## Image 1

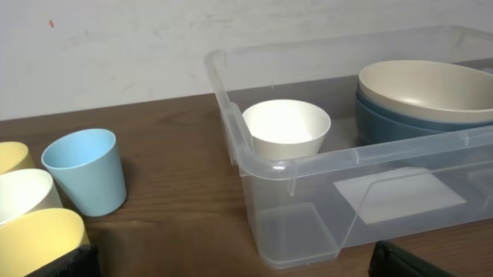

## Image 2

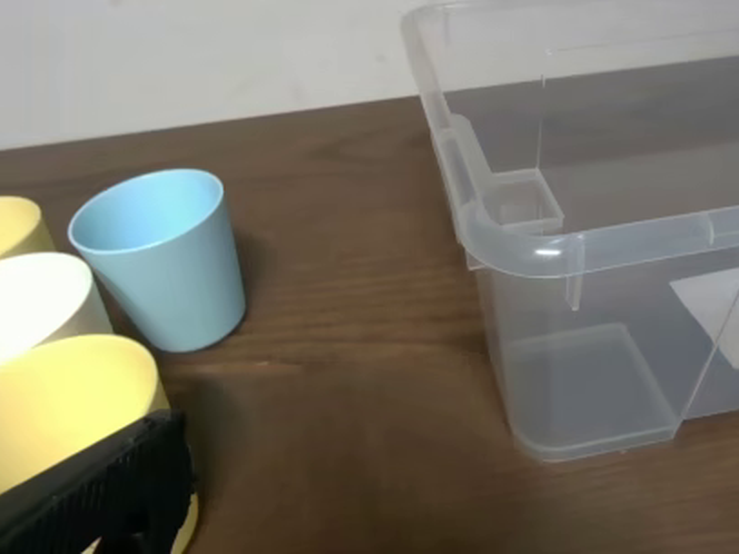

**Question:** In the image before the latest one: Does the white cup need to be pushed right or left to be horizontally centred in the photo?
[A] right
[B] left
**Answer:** [A] right

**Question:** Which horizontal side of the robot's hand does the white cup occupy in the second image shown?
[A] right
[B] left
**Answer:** [B] left

